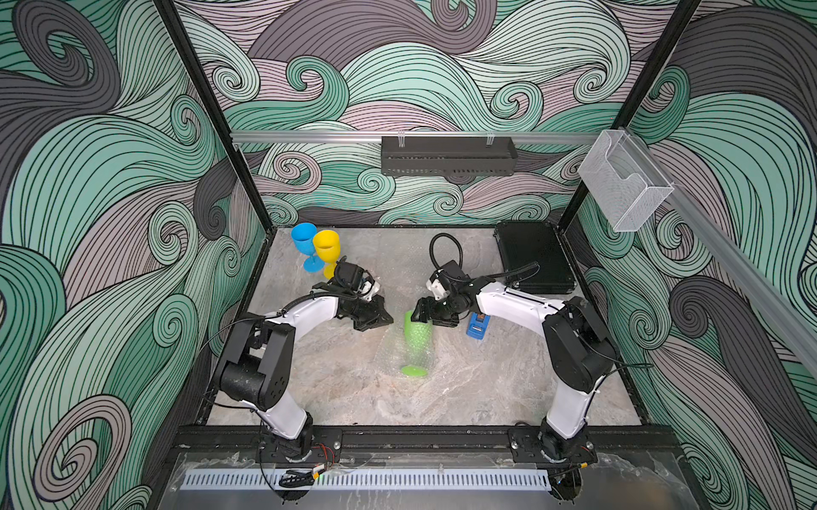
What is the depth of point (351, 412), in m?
0.801
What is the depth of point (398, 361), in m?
0.886
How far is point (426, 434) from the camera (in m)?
0.772
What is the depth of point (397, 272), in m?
1.088
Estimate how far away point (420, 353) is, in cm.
84.2
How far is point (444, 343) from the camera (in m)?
0.924
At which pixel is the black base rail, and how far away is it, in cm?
(427, 438), 76.4 cm
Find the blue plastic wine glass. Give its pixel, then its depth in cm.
(302, 233), 99.2 cm
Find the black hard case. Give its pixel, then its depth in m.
(535, 261), 0.632 m
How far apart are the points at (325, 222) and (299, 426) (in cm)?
80.1
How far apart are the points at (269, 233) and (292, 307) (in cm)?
80.7
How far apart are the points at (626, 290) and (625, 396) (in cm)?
30.4
